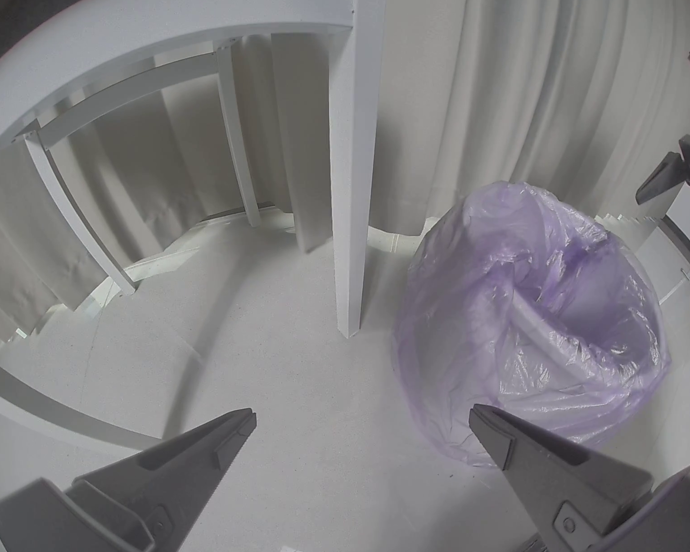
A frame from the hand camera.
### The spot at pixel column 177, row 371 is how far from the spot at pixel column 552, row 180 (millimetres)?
The vector from the spot at pixel column 552, row 180 to the spot at pixel column 177, row 371 has a length of 997 mm.

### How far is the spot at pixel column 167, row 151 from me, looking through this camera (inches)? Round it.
The distance from the camera to the spot at pixel column 167, row 151 is 15 in.

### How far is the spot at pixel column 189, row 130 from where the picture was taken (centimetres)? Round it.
The spot at pixel column 189, row 130 lies at roughly 39 cm from the camera.

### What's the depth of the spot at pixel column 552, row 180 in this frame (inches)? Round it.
The depth of the spot at pixel column 552, row 180 is 20 in.

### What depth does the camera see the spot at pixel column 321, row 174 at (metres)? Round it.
From the lens, the spot at pixel column 321, row 174 is about 0.39 m away.

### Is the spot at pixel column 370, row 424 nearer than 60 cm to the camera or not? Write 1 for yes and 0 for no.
1

